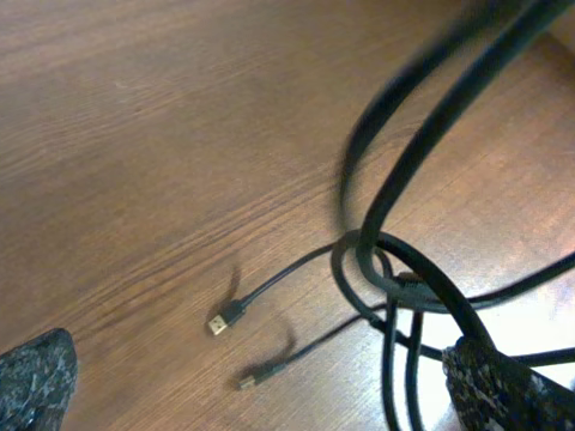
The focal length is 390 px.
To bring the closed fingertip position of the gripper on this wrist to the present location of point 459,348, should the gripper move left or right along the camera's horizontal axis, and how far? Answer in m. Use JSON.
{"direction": "right", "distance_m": 0.047}

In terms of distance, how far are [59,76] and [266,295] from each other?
0.310 metres

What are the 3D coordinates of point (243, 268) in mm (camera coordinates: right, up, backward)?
(-41, -49, -357)

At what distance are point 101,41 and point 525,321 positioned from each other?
1.821 ft

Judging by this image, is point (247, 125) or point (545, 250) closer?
point (247, 125)

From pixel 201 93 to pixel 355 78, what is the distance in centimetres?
20.6

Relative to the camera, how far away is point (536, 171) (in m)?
0.531

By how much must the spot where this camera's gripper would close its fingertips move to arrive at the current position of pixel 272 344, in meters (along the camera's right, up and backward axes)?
(-0.008, -0.077, -0.240)

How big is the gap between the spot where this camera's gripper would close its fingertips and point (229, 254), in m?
0.268

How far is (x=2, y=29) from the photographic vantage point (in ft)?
1.305

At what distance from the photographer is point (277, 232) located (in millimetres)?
382

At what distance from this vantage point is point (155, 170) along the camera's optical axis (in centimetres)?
37.5

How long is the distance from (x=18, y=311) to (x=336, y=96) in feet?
1.318

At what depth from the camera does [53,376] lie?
82 millimetres

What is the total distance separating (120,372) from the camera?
292 mm

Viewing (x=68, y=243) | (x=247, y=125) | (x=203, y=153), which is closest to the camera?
(x=68, y=243)

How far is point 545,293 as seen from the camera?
444 mm

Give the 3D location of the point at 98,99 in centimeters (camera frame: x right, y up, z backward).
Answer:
(-19.5, 12.0, -39.2)

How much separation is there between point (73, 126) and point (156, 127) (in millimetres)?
79

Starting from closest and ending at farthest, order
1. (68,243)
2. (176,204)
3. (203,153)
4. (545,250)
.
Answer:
(68,243) → (176,204) → (203,153) → (545,250)

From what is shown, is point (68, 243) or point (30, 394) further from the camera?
point (68, 243)

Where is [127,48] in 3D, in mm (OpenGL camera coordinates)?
(-182, 190, -432)

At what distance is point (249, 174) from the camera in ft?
1.323

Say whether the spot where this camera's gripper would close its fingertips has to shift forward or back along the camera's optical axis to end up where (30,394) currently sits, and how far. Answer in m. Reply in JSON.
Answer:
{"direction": "back", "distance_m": 0.021}

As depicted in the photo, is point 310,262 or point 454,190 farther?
point 454,190

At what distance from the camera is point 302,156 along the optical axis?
17.03 inches

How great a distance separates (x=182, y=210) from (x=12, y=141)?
0.169 metres
